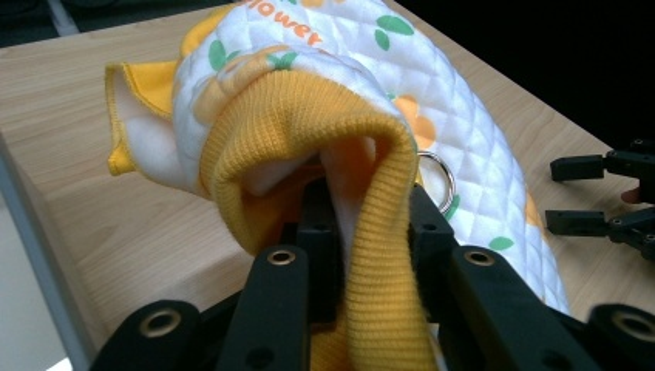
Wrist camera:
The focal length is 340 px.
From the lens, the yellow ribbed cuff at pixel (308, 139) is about 7 centimetres away.
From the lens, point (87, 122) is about 28 centimetres away.
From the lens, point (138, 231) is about 23 centimetres away.
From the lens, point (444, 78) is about 11 centimetres away.
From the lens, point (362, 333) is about 7 centimetres away.
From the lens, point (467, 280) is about 6 centimetres away.
